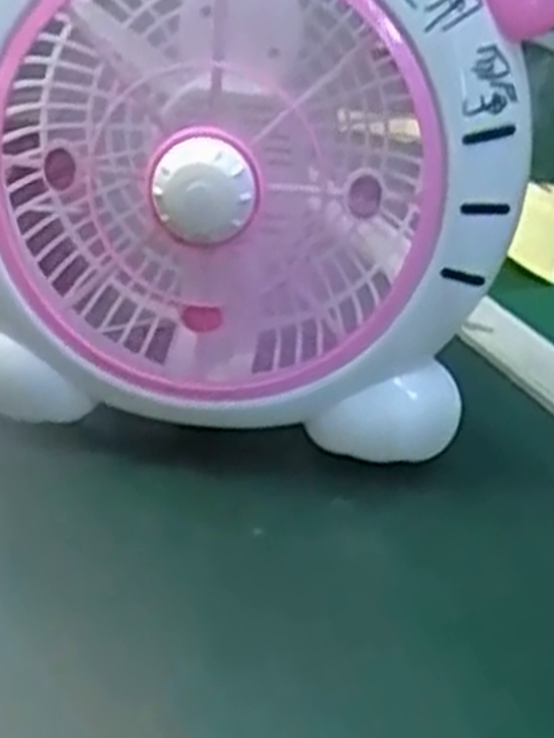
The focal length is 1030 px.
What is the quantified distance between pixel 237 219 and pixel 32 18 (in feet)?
0.355

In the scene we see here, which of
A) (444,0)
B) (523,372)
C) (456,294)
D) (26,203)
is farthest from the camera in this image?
(523,372)

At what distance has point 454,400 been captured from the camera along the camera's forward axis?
1.583 ft

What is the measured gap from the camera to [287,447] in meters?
0.492

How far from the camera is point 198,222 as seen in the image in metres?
0.416

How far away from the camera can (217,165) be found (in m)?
0.407

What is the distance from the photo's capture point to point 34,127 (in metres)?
0.516

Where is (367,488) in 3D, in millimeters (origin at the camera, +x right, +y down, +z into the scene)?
(42, 56, 478)

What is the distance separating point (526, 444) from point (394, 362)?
10.3cm

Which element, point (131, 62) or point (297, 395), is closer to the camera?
point (297, 395)

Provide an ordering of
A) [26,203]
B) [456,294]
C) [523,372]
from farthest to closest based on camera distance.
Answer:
[523,372]
[26,203]
[456,294]

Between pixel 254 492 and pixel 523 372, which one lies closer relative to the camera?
pixel 254 492

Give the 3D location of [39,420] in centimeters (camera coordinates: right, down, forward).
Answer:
(-11.9, 2.6, 51.4)

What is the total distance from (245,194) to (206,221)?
0.061ft

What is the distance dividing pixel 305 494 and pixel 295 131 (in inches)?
6.86

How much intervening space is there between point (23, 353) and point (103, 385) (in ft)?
0.145

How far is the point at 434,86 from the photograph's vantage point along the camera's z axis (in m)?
0.417

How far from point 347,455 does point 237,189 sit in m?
0.144

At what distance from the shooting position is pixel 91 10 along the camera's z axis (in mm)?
497

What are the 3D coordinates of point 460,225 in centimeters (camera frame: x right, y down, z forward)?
(7.5, -5.8, 43.4)

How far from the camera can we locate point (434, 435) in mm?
487

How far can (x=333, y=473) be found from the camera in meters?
0.483

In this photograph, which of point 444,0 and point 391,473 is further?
point 391,473
